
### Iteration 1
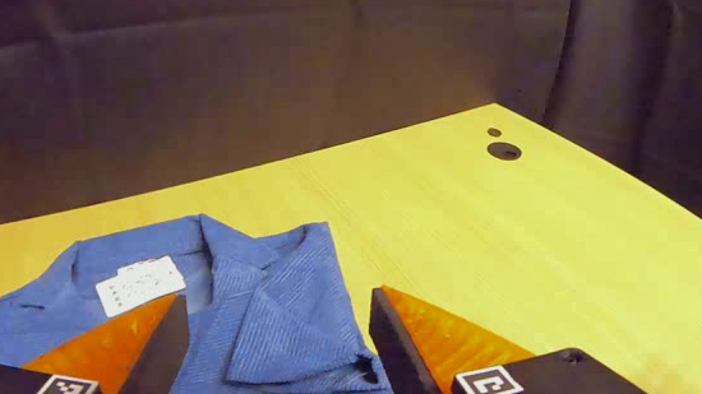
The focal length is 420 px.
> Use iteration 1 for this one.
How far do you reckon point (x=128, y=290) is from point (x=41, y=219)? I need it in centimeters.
Taking depth into account, point (x=128, y=290) and point (x=41, y=219) are 19.9 centimeters apart.
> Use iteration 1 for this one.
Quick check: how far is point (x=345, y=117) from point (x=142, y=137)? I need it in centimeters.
A straight line from point (x=345, y=117) to point (x=142, y=137) would be 26.0 centimeters long.

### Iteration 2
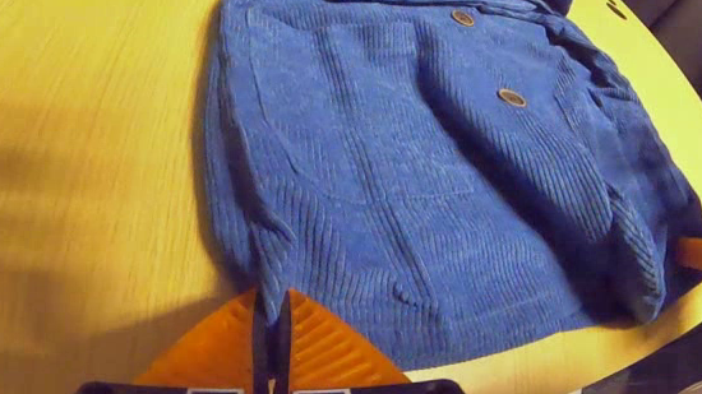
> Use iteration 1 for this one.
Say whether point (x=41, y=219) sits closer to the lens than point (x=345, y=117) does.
yes
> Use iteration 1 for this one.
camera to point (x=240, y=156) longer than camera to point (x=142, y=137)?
yes
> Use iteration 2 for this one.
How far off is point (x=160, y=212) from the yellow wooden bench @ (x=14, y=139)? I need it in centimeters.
Point (x=160, y=212) lies at a distance from the yellow wooden bench @ (x=14, y=139) of about 9.8 centimeters.
